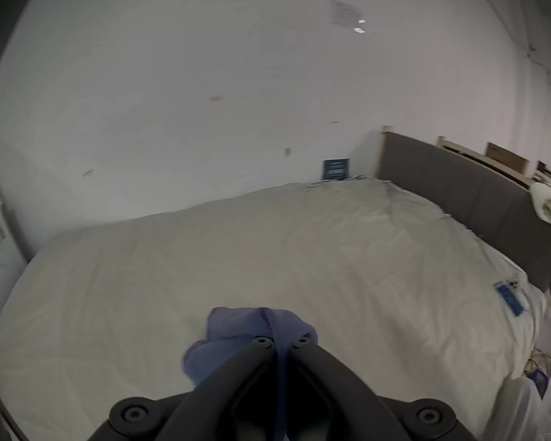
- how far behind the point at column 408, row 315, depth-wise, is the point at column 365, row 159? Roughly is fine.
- 0.83m
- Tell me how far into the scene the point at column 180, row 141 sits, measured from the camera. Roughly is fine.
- 0.84m
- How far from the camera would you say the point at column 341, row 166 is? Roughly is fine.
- 1.20m
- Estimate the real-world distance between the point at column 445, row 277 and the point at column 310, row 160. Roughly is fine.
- 0.86m
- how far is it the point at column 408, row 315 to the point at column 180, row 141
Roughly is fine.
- 1.03m
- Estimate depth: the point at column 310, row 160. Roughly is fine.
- 1.12m
